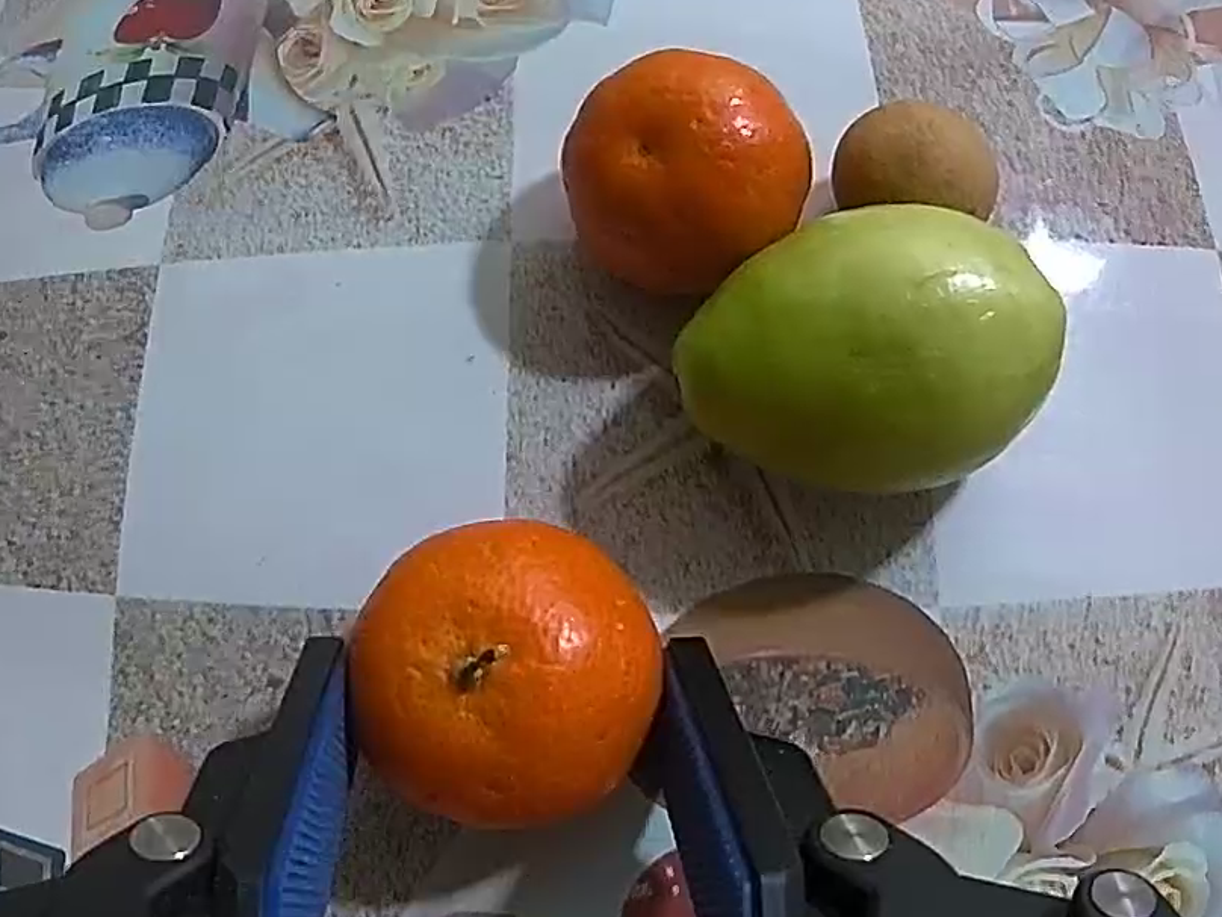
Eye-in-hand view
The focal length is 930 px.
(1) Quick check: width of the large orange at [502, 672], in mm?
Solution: 38 millimetres.
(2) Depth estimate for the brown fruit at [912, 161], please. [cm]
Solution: 12.5 centimetres.
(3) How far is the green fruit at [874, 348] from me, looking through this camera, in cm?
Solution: 10.6 centimetres.
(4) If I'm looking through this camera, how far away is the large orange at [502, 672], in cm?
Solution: 10.2 centimetres.
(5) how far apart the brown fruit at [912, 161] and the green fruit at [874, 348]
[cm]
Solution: 3.9 centimetres.
